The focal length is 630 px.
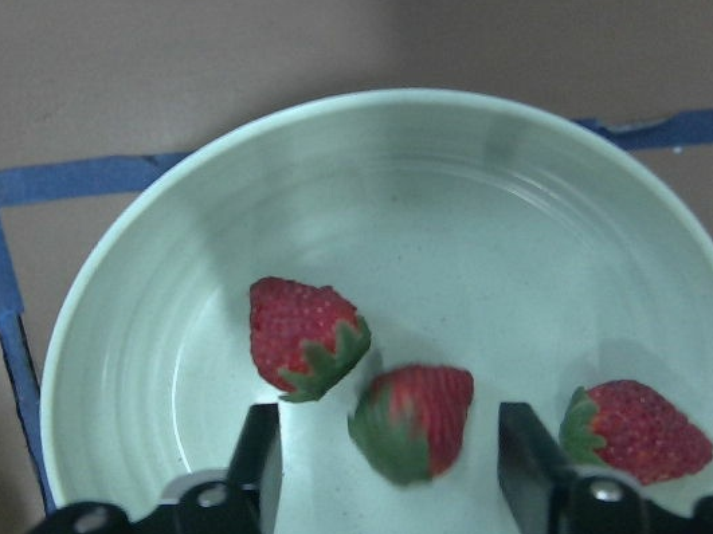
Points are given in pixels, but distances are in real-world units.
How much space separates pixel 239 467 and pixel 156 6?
0.116m

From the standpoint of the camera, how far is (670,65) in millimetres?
171

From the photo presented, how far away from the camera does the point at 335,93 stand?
0.553 feet

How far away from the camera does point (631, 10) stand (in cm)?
16.6

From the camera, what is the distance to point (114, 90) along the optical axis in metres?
0.165

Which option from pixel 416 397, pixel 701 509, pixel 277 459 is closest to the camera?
pixel 701 509

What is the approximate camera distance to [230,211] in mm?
163

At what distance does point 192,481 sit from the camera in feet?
0.545

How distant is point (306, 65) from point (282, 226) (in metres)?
0.043

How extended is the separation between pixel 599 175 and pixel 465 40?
49 millimetres

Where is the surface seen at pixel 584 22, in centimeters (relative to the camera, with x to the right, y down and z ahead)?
(6.0, -6.4, 16.6)

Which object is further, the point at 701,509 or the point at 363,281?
the point at 363,281

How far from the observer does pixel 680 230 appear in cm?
16.1

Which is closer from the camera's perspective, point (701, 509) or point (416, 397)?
point (701, 509)

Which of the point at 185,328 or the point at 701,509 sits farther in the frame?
the point at 185,328

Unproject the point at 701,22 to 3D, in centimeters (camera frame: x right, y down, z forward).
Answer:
(9.1, -6.5, 16.8)

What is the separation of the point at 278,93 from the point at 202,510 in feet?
0.356

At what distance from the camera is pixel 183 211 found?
157 mm

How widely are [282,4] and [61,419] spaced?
0.413 ft

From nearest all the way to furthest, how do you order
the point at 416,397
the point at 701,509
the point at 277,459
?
the point at 701,509 → the point at 277,459 → the point at 416,397

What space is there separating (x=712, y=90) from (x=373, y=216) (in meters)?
0.098

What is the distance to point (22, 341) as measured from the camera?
185mm

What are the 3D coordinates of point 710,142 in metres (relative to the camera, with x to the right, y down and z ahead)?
(0.099, -0.035, 0.178)
